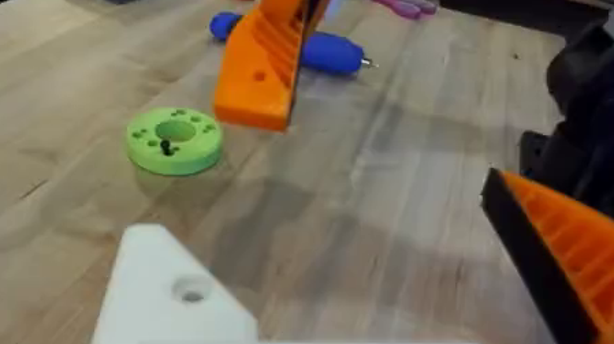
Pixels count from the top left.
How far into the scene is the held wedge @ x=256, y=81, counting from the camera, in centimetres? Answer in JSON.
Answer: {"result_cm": 23.7}
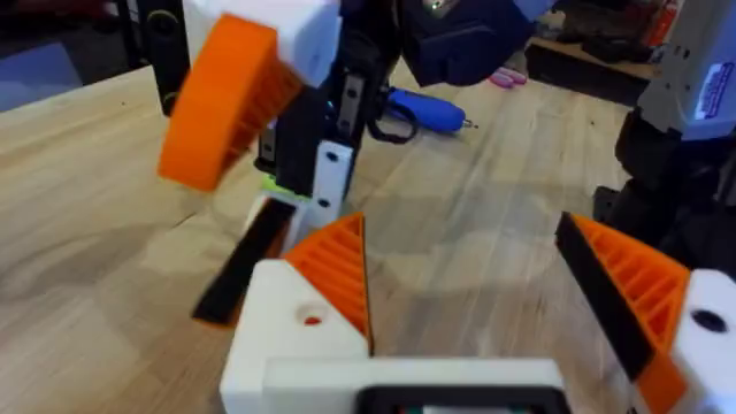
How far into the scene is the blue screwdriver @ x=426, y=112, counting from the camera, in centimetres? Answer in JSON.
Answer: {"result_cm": 61.2}
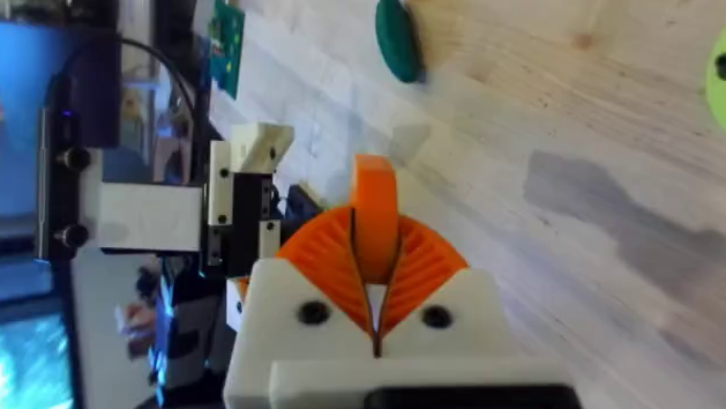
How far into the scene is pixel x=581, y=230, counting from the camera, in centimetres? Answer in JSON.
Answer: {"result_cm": 30.4}
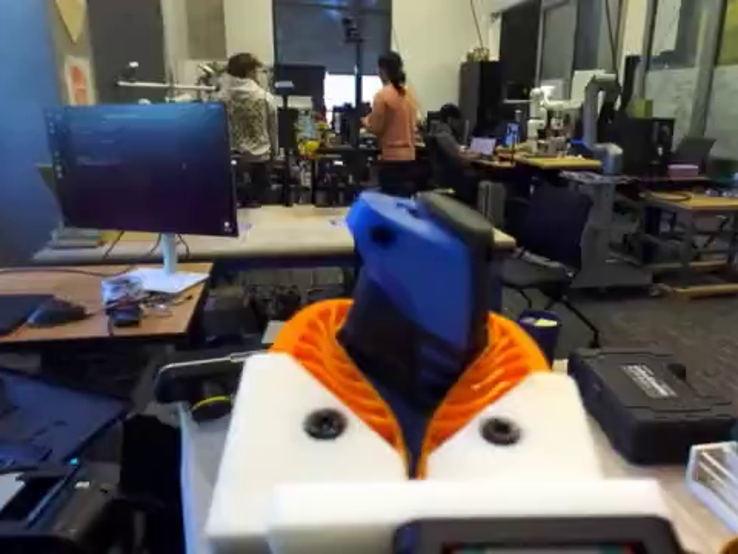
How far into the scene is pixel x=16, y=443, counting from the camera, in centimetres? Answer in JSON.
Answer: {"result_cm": 75.4}
